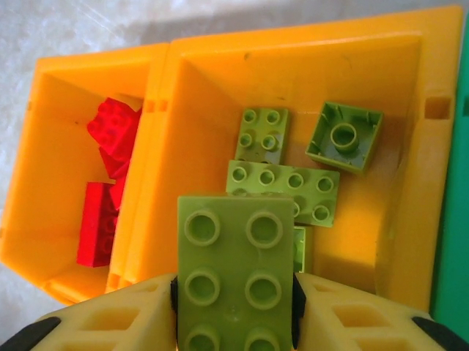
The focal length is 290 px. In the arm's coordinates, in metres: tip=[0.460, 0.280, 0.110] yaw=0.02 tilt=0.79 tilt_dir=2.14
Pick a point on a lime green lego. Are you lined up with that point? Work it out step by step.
Lime green lego: at (235, 278)
Spot straight below the gripper: (236, 287)
Error right in the picture ≈ 0.007 m
Error up in the picture ≈ 0.005 m
Picture right, in the arm's axes = (cos(yaw), sin(yaw)) = (cos(0.02), sin(0.02)) = (1.000, 0.020)
Picture up, in the arm's axes = (-sin(yaw), cos(yaw)) = (-0.020, 1.000)
Move = error right * picture right + error up * picture up = 0.007 * (1.000, 0.020) + 0.005 * (-0.020, 1.000) = (0.007, 0.005) m
Target = tip + move = (0.460, 0.280) + (0.007, 0.005) = (0.467, 0.285) m
Length of the move = sqrt(0.007^2 + 0.005^2) = 0.009 m
Lined up (within 0.02 m)? 0.009 < 0.02, so yes
